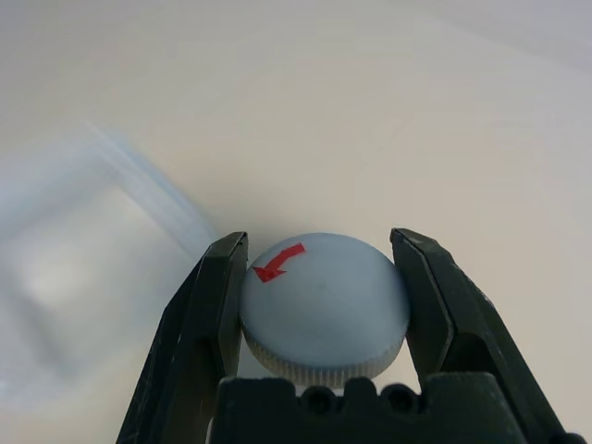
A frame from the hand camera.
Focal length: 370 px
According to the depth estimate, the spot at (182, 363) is 0.071 meters from the camera.
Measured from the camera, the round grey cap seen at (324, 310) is 0.100 meters away.
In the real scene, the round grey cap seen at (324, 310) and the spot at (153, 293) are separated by 0.122 meters, point to point.
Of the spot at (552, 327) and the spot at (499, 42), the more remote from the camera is the spot at (499, 42).
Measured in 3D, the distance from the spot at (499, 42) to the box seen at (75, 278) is 0.378 meters.
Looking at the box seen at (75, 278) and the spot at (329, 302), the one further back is the box seen at (75, 278).
